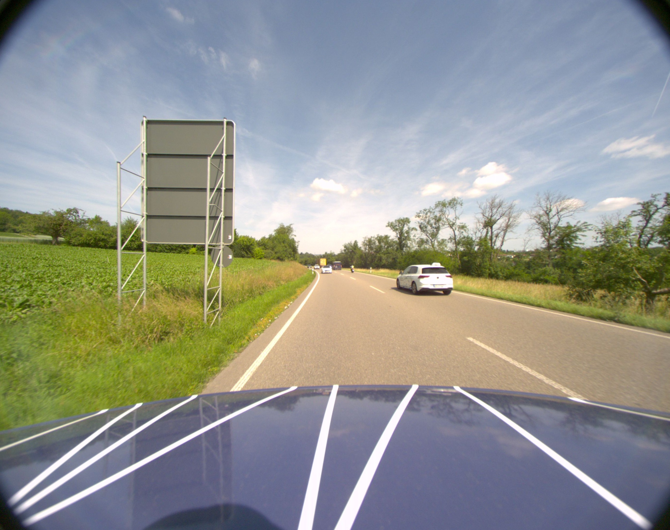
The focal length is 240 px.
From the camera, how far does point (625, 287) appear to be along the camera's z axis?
9439mm

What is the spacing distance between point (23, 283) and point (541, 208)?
60.8m

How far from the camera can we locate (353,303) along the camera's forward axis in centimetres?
993

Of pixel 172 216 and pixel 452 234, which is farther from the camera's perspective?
pixel 452 234

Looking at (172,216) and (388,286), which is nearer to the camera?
(172,216)

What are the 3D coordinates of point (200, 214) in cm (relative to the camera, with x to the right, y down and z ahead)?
(-359, -142, 625)

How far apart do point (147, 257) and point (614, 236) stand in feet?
146

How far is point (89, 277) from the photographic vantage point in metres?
12.8

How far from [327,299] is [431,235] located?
212 ft

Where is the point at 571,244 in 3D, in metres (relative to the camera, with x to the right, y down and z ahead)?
(40.63, -4.02, 40.63)

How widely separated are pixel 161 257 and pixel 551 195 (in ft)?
218

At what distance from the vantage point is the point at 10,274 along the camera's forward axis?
12347mm

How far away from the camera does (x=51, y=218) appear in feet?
136

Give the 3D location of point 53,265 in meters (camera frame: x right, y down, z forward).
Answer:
(-20.37, -0.16, 16.92)

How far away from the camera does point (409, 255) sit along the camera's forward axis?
76410 millimetres

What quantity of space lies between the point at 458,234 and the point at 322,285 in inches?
1942

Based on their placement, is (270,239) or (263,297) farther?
(270,239)

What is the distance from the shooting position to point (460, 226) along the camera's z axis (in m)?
56.5

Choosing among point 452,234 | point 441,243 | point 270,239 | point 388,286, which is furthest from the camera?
point 270,239

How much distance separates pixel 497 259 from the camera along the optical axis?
1879 inches

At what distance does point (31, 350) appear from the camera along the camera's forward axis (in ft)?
13.0

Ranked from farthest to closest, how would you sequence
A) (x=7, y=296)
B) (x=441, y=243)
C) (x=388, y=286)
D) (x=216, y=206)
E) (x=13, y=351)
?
(x=441, y=243), (x=388, y=286), (x=7, y=296), (x=216, y=206), (x=13, y=351)

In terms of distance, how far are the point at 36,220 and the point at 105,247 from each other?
1017cm
